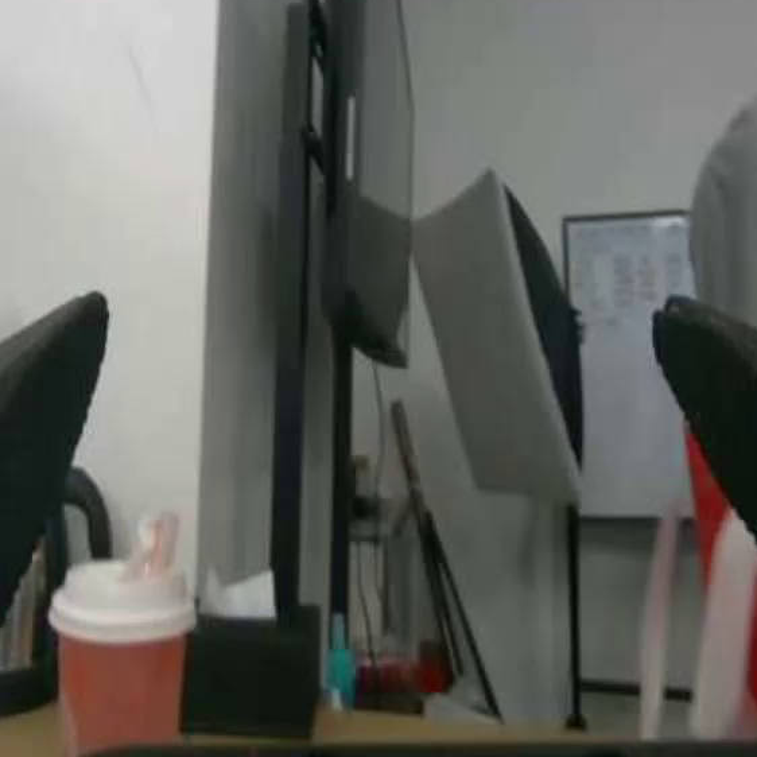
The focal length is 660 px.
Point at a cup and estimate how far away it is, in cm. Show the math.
Pixel: (123, 622)
Edge pixels: (59, 662), (185, 649)
Size in the image = sqrt((185 - 59)^2 + (662 - 649)^2) = 127 px
True size ≈ 7.3 cm
Distance = focal length * true size / size in the image = 660 * 7.3 / 127 = 37.9 cm
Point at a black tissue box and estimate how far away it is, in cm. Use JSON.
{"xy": [253, 674], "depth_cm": 75.0}
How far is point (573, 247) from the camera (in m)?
2.613
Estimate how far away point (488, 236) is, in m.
1.723
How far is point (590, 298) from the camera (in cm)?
257.1
